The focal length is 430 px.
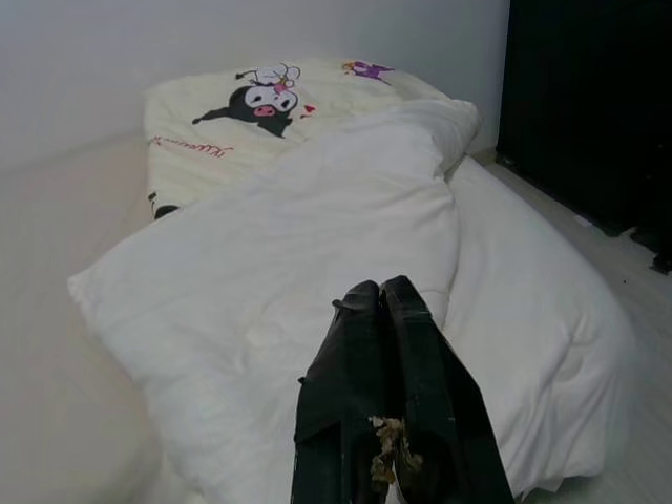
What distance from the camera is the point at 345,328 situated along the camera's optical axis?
8.1cm

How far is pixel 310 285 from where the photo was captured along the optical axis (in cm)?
48.9

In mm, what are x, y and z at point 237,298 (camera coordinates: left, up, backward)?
(108, -60, -478)

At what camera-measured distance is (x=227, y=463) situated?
340 mm

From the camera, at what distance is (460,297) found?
475mm

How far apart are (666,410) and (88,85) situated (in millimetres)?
1362

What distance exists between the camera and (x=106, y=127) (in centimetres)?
95.6

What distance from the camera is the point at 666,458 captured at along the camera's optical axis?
810 millimetres

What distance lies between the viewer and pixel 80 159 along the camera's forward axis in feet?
3.012

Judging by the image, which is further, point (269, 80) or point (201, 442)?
point (269, 80)

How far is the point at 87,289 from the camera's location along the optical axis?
20.57 inches

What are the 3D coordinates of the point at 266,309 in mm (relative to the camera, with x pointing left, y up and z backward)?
(74, -70, -466)

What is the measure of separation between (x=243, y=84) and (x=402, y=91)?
338mm

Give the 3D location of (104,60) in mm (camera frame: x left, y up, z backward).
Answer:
(474, 381, -881)

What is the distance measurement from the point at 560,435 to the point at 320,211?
1.215ft

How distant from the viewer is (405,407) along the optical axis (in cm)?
6.6

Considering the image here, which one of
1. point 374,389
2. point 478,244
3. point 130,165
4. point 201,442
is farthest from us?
point 130,165

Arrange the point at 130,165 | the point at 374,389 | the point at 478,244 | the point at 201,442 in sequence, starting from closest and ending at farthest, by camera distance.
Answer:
1. the point at 374,389
2. the point at 201,442
3. the point at 478,244
4. the point at 130,165

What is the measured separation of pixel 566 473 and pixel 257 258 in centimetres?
41.3

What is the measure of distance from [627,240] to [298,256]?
3.516ft

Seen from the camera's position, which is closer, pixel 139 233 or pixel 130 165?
pixel 139 233

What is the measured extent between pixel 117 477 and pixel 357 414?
46.6cm

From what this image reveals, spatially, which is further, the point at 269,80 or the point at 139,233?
the point at 269,80
